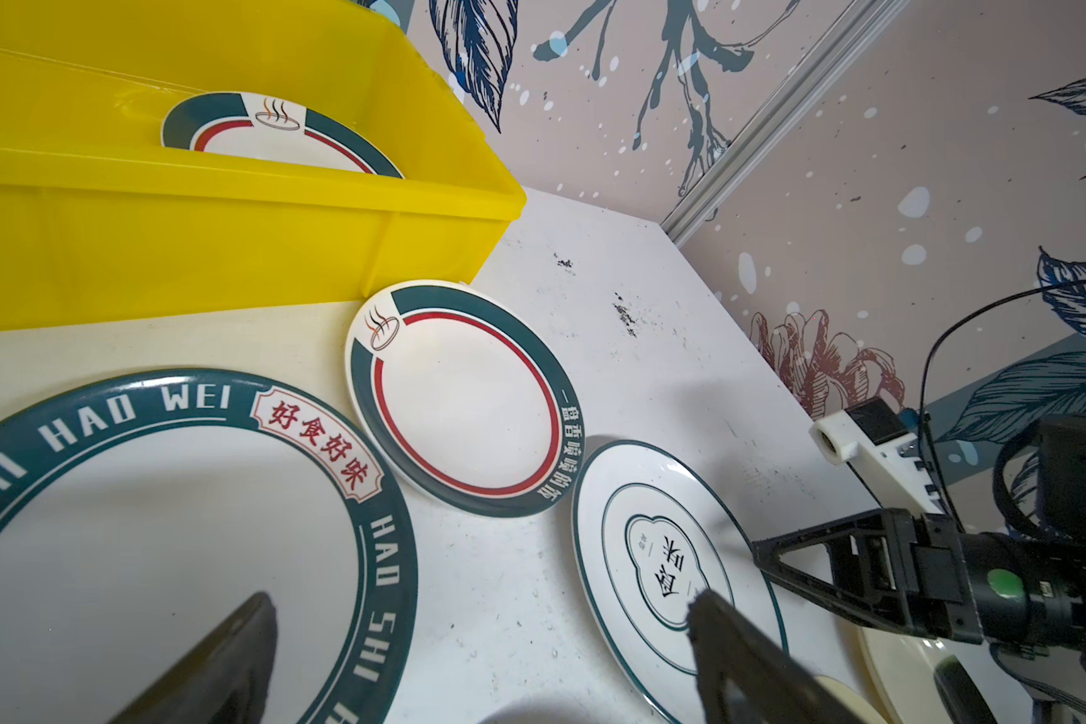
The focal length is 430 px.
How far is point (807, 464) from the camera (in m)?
0.503
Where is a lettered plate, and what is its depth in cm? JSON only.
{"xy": [242, 124], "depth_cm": 33.0}
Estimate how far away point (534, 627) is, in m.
0.234
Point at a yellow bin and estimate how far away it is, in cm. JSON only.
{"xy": [49, 221], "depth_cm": 16.5}
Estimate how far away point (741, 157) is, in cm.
69.2
